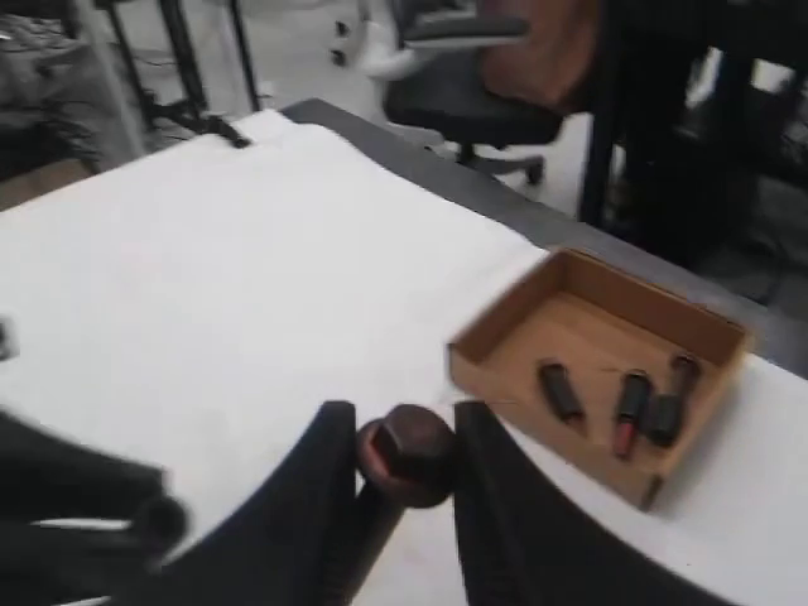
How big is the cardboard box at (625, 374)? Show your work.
Real size ≈ 16.0 cm
Edge pixels: (504, 294), (703, 426)
Size in the image = √((703 - 504)² + (426 - 294)²) = 239 px
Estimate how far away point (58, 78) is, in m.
2.761
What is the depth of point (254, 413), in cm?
43.3
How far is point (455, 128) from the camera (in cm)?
153.5
